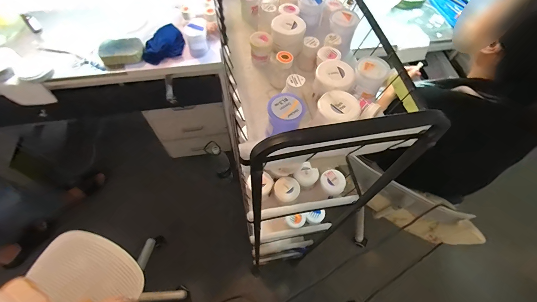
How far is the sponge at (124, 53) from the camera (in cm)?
79.6
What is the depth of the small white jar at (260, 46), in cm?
40.2
